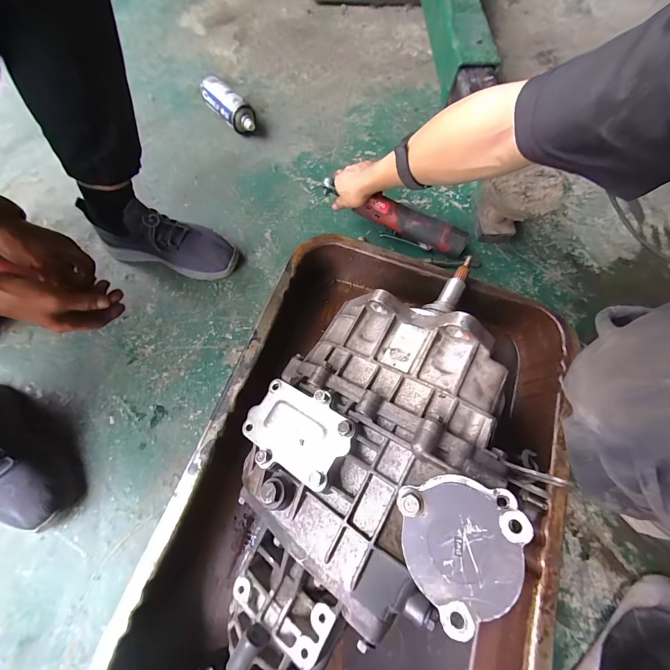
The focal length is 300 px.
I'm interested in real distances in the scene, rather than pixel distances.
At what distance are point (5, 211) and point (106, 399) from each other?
0.957ft

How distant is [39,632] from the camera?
394 millimetres

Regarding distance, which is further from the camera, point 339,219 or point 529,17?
point 529,17

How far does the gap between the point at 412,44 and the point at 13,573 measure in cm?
139.1

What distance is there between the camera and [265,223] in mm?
623

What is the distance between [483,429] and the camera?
0.291 m

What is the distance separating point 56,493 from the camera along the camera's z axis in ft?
1.371

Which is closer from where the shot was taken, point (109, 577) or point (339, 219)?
point (109, 577)

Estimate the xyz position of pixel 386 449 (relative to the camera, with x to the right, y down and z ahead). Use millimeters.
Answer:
(52, 116, 302)

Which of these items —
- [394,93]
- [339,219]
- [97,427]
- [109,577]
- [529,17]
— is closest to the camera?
[109,577]

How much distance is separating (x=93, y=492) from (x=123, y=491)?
0.045 m

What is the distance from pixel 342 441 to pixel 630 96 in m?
0.331

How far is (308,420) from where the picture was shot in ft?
1.045

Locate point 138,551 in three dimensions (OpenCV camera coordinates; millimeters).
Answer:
(-279, 306, 423)

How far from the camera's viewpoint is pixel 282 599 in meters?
0.299

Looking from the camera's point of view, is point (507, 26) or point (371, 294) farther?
point (507, 26)

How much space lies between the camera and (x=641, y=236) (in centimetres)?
61.2

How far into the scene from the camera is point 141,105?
2.351 ft

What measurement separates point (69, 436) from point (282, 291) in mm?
410

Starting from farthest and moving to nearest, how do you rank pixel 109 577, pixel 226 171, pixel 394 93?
1. pixel 394 93
2. pixel 226 171
3. pixel 109 577

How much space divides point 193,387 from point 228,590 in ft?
0.966

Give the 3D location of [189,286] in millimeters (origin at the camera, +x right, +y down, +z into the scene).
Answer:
(-277, -93, 570)

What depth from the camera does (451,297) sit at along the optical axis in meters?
0.415
